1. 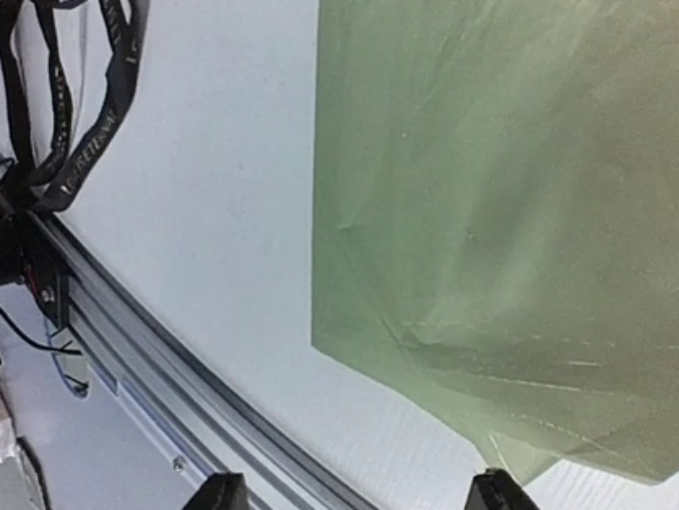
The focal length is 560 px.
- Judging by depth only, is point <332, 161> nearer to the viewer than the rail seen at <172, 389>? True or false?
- True
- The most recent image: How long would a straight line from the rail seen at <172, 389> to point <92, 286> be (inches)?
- ~4.8 inches
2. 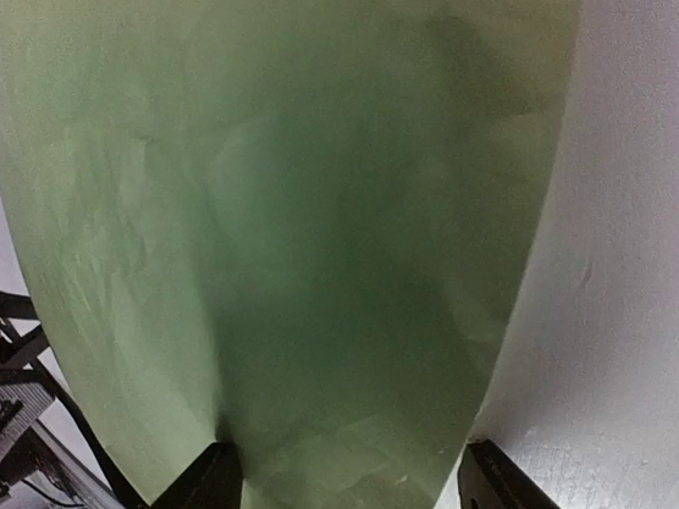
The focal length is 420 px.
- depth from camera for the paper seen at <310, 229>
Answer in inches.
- ~3.4 inches
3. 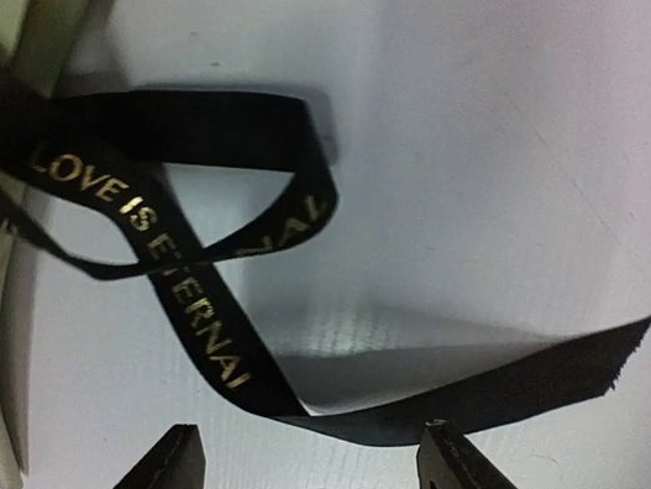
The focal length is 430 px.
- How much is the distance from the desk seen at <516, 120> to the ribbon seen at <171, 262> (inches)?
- ~4.6 inches
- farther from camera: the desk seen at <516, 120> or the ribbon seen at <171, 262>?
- The ribbon
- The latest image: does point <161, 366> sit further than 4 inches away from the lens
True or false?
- True
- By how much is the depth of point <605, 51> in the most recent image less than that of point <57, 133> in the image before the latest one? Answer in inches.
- 1.0 inches
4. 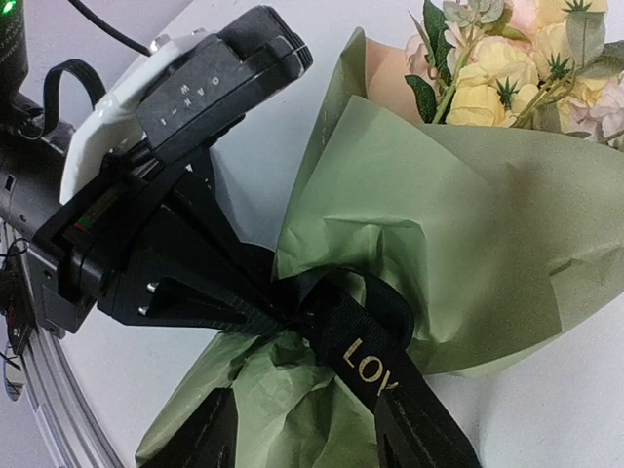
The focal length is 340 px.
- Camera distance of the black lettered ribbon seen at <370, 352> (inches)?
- ~4.7 inches
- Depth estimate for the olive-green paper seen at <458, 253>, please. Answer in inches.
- ~4.1 inches
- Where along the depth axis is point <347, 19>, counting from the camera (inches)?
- ~12.1 inches
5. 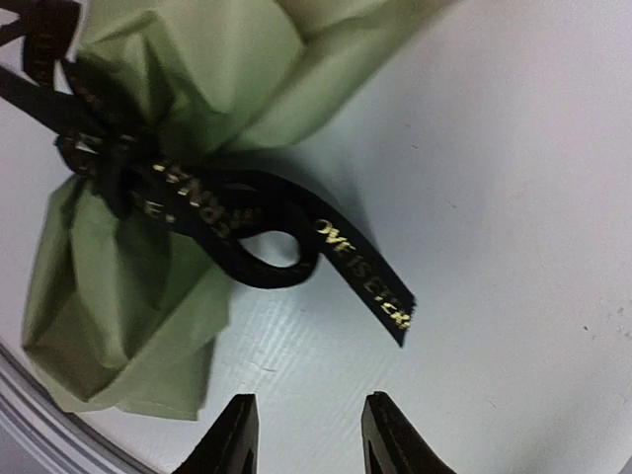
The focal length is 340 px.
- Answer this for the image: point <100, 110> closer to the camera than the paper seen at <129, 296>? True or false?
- True
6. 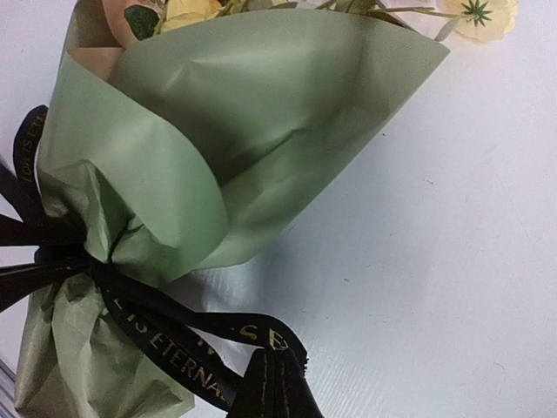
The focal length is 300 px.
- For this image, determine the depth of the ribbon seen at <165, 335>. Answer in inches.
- ~5.3 inches
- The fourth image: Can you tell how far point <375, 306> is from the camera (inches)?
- ~5.3 inches
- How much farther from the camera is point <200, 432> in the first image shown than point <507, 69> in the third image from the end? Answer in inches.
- 7.4 inches
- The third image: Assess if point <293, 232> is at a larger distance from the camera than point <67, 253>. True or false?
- False
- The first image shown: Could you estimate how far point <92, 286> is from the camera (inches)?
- ~16.4 inches
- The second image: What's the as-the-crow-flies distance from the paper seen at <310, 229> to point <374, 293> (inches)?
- ~0.7 inches
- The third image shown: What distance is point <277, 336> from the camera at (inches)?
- ~5.4 inches
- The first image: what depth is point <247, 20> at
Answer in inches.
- ~10.2 inches
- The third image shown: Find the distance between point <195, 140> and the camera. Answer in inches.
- ~4.9 inches
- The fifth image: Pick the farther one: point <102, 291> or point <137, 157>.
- Point <102, 291>
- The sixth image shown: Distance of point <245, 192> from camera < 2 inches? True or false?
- False
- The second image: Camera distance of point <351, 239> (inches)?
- ~3.3 inches
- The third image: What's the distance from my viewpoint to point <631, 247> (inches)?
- ~4.3 inches
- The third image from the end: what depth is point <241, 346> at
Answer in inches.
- ~6.2 inches
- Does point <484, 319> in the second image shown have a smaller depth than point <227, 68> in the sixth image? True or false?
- True
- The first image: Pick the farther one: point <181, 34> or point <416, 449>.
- Point <181, 34>
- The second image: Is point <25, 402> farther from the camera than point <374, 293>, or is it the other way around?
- Point <25, 402>
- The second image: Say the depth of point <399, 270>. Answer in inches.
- ~3.2 inches
